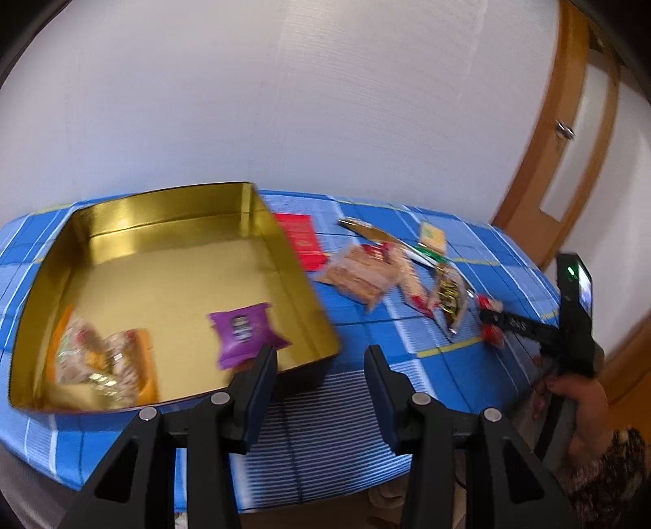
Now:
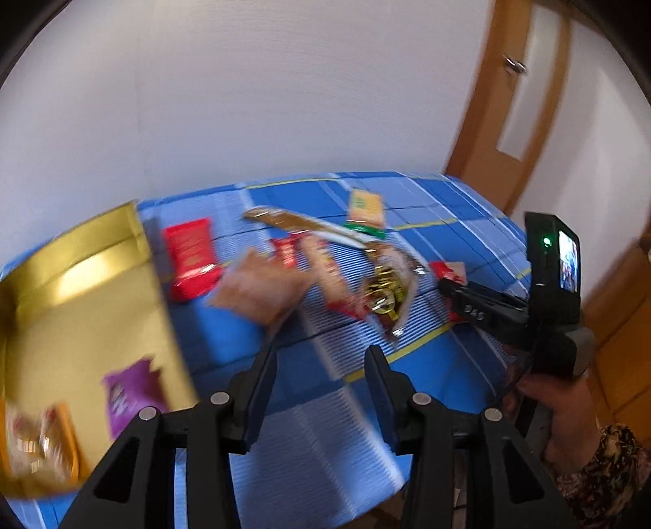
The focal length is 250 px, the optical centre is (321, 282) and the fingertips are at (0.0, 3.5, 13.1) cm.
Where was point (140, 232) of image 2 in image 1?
[262, 208]
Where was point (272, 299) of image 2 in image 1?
[374, 284]
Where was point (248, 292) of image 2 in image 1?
[355, 275]
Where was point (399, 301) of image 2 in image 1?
[458, 307]
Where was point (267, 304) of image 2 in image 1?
[370, 287]
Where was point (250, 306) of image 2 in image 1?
[356, 286]
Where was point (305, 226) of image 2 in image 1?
[388, 241]
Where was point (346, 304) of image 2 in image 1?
[422, 301]
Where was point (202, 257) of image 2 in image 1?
[310, 243]
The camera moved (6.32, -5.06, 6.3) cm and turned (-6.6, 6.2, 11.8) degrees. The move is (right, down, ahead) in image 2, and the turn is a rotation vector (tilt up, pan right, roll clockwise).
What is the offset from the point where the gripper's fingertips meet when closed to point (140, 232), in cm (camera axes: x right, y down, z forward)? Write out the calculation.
In image 1: (262, 208)
Lens distortion: too large to triangulate
Depth by eye ≈ 19.8 cm
Right of the camera ≈ -18.0 cm
Down from the camera ≈ -5.0 cm
From the fingertips = (right, down, depth) - fingertips = (-18.0, -5.0, 19.8) - (0.0, 3.5, 13.1) = (-18.0, -8.5, 6.7) cm
Between the fingers? no
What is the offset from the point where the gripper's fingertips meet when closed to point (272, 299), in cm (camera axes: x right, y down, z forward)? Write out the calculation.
In image 1: (374, 284)
Lens distortion: small
Without the rotation = (374, 284) rotated by (6.6, -6.2, -11.8) degrees = (343, 247)
Disparity in x = 343 - 272 = 71 px
Pixels from centre = 343 - 321 = 22 px
Depth = (focal length × move right - pixels from centre × move ahead) / disparity = (250 × 6.32 - 22 × 6.3) / 71 = (1580 - 138.6) / 71 = 1441.4 / 71 = 20.3 cm
Right of the camera = (x - centre x) × depth / focal length = (272 - 321) × 20.3 / 250 = -4.0 cm
Down from the camera = (y - centre y) × depth / focal length = (299 - 282) × 20.3 / 250 = 1.4 cm
From the fingertips = (right, down, depth) - fingertips = (-4.0, 1.4, 20.3) - (0.0, 3.5, 13.1) = (-4.0, -2.1, 7.2) cm
Between the fingers? no
